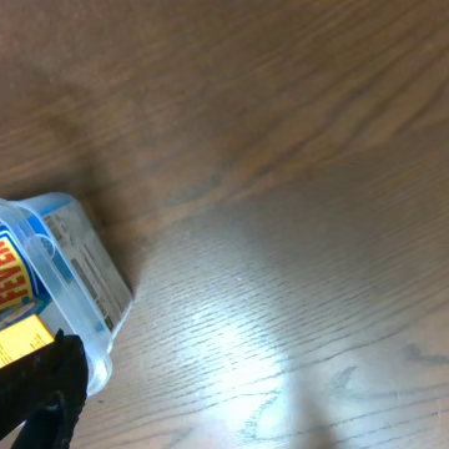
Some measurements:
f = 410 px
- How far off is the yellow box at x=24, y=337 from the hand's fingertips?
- I'd put it at 225 millimeters.
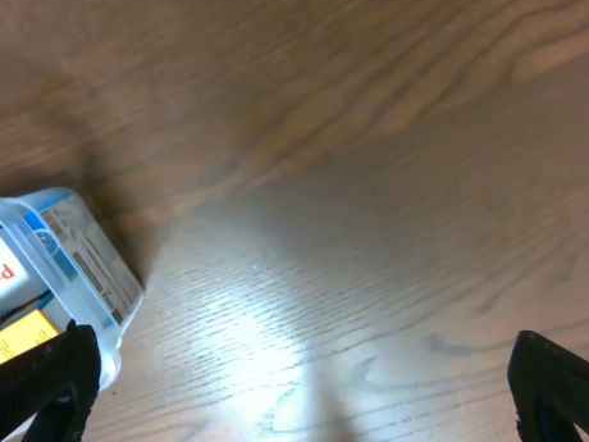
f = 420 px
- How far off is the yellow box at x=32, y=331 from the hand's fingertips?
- I'd put it at 227 millimeters.
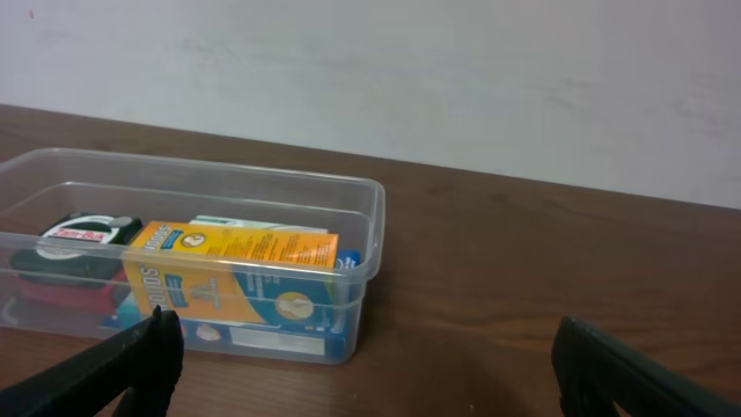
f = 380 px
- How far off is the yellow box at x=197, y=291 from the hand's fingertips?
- I'd put it at 189 millimeters.
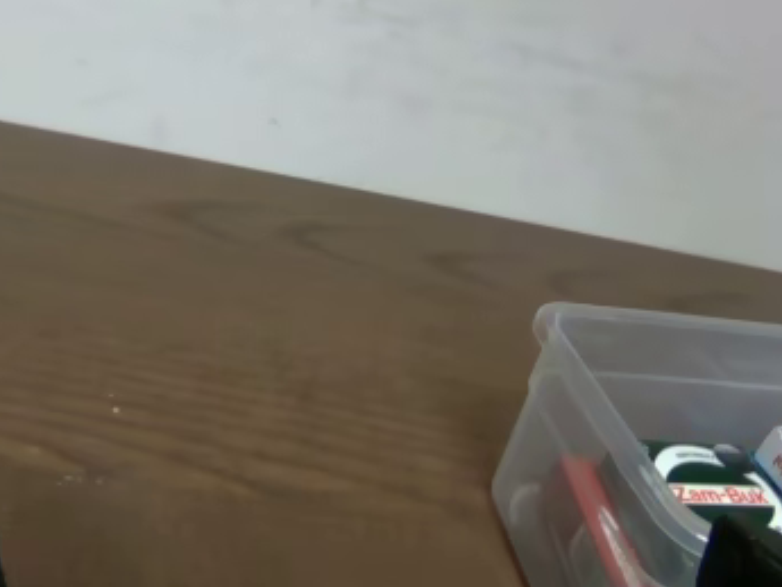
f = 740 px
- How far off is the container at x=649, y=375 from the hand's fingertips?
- I'd put it at 292 millimeters.
